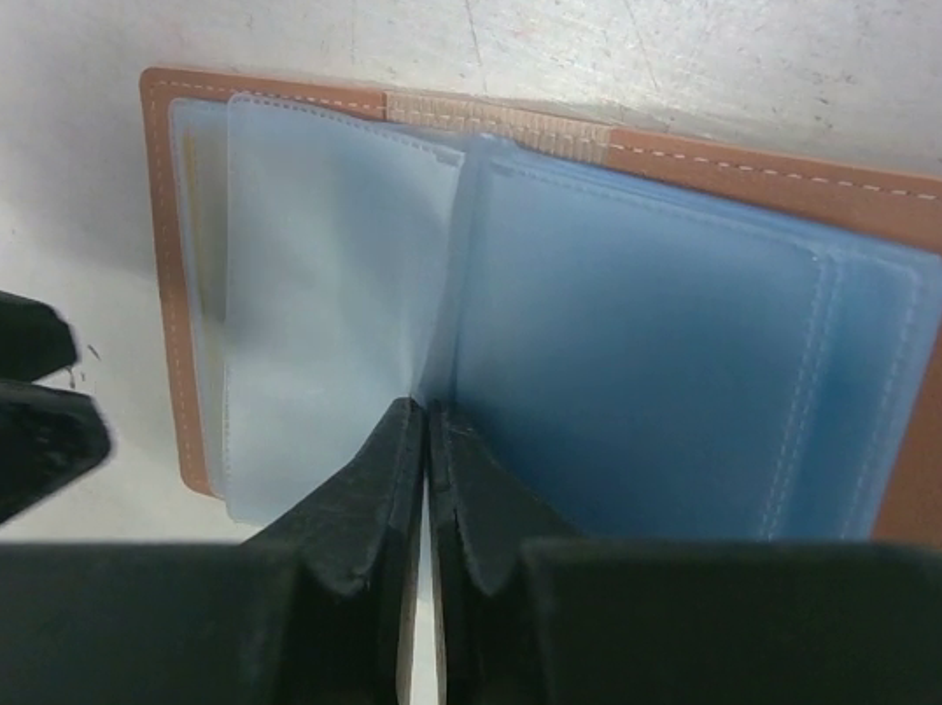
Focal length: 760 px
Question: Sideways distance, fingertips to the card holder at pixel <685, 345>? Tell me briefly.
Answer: Something like 4.0 cm to the right.

